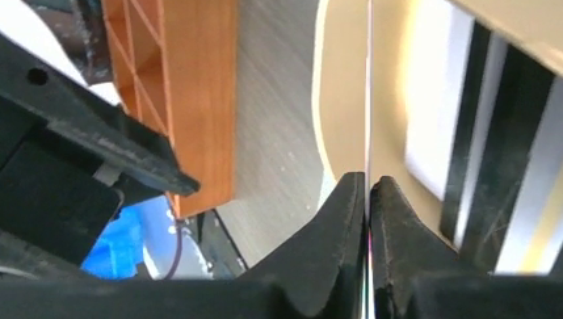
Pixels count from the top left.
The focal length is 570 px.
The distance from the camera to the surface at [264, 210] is 17.5 in.
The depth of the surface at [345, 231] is 4.0 in.
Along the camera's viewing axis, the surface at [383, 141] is 8.6 in out.
